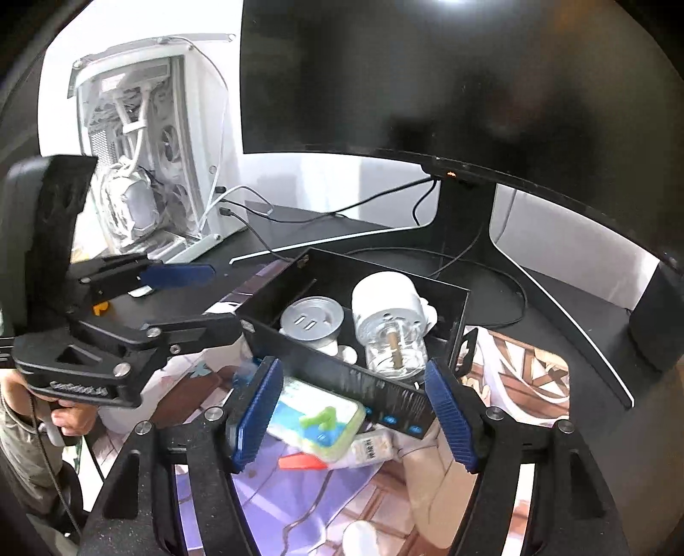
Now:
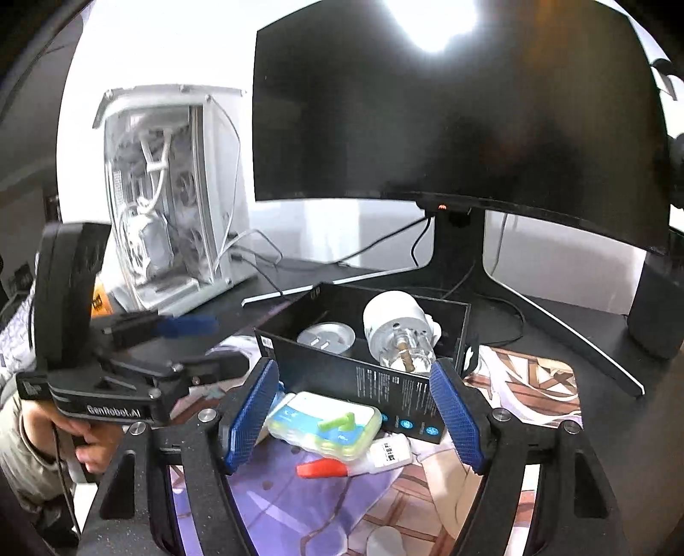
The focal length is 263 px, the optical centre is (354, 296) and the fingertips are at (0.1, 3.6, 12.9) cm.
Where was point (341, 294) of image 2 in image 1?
[332, 264]
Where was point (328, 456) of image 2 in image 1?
[309, 452]
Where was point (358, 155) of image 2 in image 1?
[358, 109]
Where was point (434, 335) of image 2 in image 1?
[429, 322]
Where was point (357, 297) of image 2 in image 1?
[348, 269]
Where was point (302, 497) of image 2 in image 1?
[284, 487]
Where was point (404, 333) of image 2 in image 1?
[395, 323]
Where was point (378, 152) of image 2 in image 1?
[382, 107]
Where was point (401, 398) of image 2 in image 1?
[386, 398]
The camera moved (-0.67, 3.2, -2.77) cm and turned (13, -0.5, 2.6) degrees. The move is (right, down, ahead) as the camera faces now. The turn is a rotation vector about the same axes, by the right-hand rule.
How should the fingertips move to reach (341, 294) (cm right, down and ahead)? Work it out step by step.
Same point in image 1: (332, 264)
Lens distortion: small
With the camera's turn undone = (332, 264) rotated by (-13, 0.5, -2.6) degrees = (334, 325)
Disparity in y = 325 - 294 = 31 px
Pixels from centre = 325 - 296 = 29 px
Depth = (focal length * move down - pixels from centre * move ahead) / disparity = (263 * 3.2 - 29 * (-2.77)) / 31 = (841.6 - (-80.33)) / 31 = 921.93 / 31 = 29.7 cm
Right of the camera = (x - centre x) * depth / focal length = (341 - 354) * 29.7 / 263 = -1.5 cm
Down from the camera = (y - centre y) * depth / focal length = (294 - 296) * 29.7 / 263 = -0.2 cm
From the fingertips = (right, down, depth) - fingertips = (-1.5, -0.2, 29.7) - (0.1, 3.6, 12.9) = (-1.6, -3.8, 16.8) cm
Between the fingers? no
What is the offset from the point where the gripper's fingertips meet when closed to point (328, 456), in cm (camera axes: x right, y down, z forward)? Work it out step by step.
Same point in image 1: (309, 452)
Lens distortion: large, but it has little effect on this depth
With the camera's turn undone = (309, 452) rotated by (-13, 0.5, -2.6) degrees = (313, 549)
Disparity in y = 549 - 456 = 93 px
Pixels from centre = 549 - 296 = 253 px
Depth = (focal length * move down - pixels from centre * move ahead) / disparity = (263 * 3.2 - 253 * (-2.77)) / 93 = (841.6 - (-700.81)) / 93 = 1542.41 / 93 = 16.6 cm
Right of the camera ~ -1.9 cm
Down from the camera ~ 11.7 cm
From the fingertips = (right, down, depth) - fingertips = (-1.9, 11.7, 16.6) - (0.1, 3.6, 12.9) = (-2.0, 8.1, 3.7) cm
Between the fingers? no
